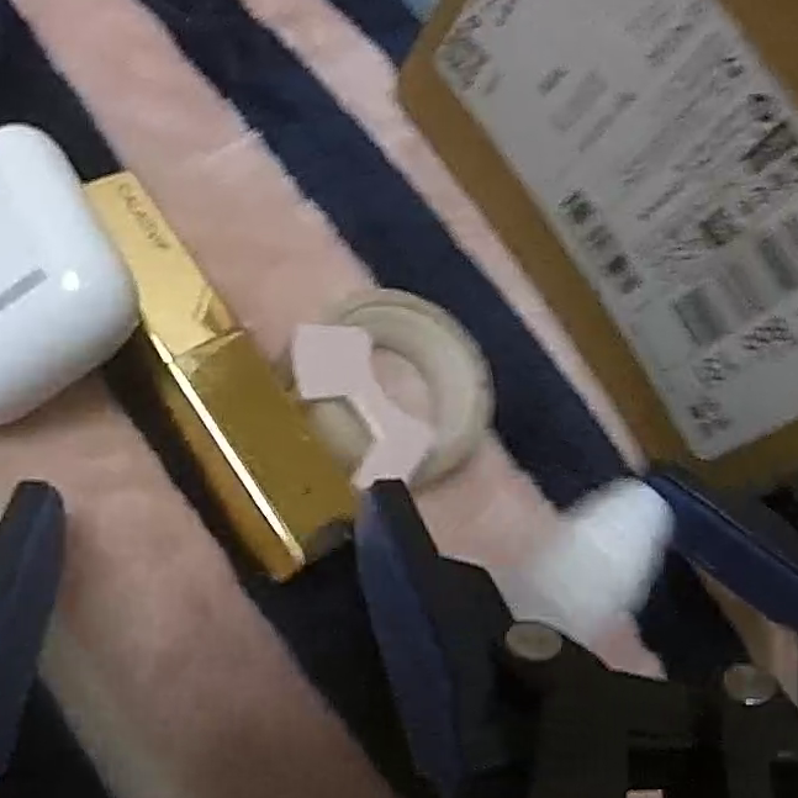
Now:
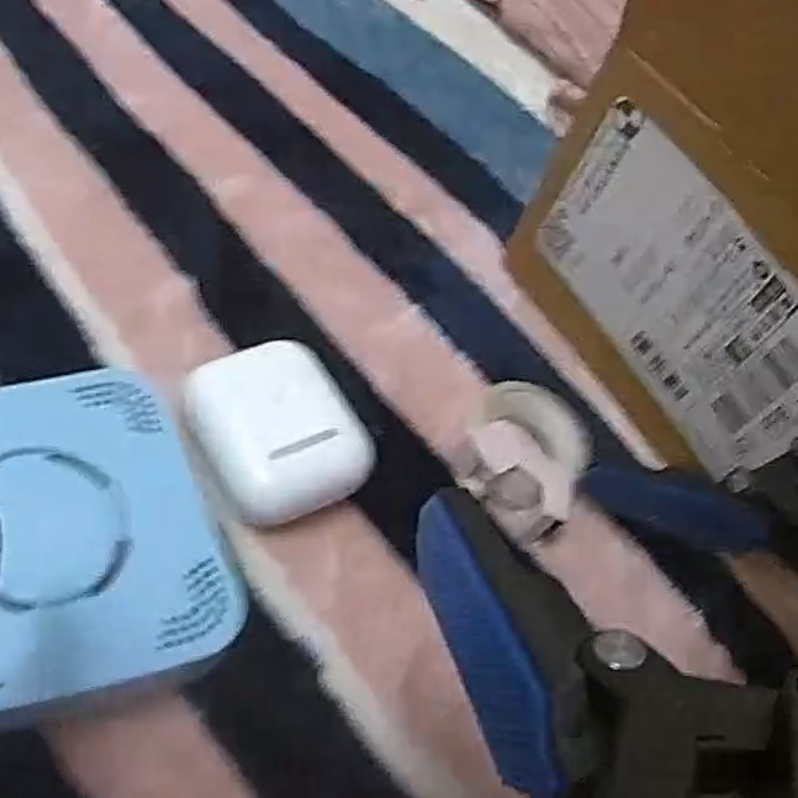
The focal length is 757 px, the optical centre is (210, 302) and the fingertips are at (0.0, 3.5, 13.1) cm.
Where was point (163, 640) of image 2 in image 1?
out of view
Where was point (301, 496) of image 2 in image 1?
[26, 372]
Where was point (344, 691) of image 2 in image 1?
[68, 684]
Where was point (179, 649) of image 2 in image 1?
out of view
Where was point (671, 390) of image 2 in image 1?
[616, 278]
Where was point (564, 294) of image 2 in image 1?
[471, 133]
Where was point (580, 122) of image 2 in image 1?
out of view
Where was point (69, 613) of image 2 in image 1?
out of view
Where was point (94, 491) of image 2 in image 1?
out of view
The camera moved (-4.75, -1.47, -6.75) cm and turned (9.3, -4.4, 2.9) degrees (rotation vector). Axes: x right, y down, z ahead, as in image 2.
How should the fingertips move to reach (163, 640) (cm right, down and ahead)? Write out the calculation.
Same point in image 1: out of view, so can't triangulate
Estimated depth ≈ 15.1 cm
Right of the camera ≈ -1.0 cm
Down from the camera ≈ 7.3 cm
From the fingertips = (right, down, depth) − fingertips = (-1.0, 7.3, 15.1) − (0.0, 3.5, 13.1) = (-1.0, 3.8, 2.0) cm
Between the fingers? no
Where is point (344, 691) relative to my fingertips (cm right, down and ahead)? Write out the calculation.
Same point in image 1: (68, 684)
Lens distortion: too large to triangulate
Estimated depth ≈ 17.2 cm
Right of the camera ≈ 3.4 cm
Down from the camera ≈ 9.9 cm
From the fingertips = (right, down, depth) − fingertips = (3.4, 9.9, 17.2) − (0.0, 3.5, 13.1) = (3.4, 6.4, 4.1) cm
Between the fingers? no
